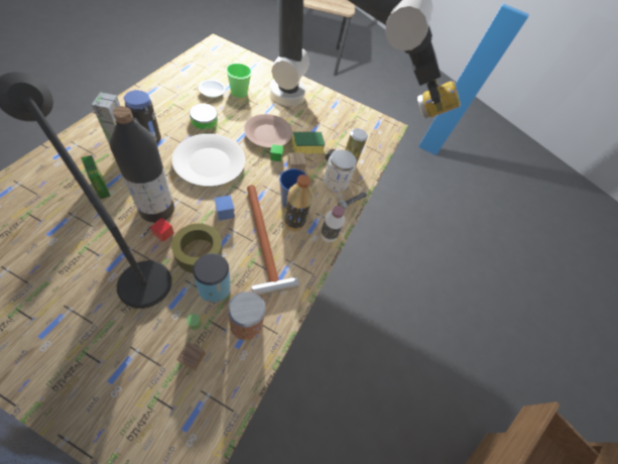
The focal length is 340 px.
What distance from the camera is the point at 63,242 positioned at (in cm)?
79.5

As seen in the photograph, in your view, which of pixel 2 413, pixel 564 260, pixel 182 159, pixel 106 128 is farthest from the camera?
pixel 564 260

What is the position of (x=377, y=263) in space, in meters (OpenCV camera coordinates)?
(0.360, 0.168, 1.772)

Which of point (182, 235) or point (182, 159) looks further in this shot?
point (182, 159)

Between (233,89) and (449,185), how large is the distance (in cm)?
157.1

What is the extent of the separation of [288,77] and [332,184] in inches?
16.06

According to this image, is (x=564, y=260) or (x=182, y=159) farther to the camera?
(x=564, y=260)

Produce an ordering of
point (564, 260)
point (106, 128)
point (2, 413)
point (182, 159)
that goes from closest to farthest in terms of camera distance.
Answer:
point (2, 413) < point (106, 128) < point (182, 159) < point (564, 260)

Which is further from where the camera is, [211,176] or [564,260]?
[564,260]

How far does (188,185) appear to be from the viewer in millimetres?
941

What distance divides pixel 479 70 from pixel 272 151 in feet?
4.75

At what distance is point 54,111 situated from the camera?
6.415ft

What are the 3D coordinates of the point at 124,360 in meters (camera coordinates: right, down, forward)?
(-0.376, 0.262, 0.686)

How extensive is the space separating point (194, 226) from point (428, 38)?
2.462 ft

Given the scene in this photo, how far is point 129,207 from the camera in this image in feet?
2.87

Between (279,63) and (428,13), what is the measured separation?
475mm

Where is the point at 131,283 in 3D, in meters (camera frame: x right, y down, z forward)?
(-0.397, 0.116, 0.752)

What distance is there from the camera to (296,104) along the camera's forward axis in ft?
3.92

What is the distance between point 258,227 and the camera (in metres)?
0.88

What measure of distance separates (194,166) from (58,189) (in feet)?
1.11

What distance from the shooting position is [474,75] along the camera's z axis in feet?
6.03

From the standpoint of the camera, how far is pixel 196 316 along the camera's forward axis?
726mm

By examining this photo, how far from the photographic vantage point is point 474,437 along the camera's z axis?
140.3cm
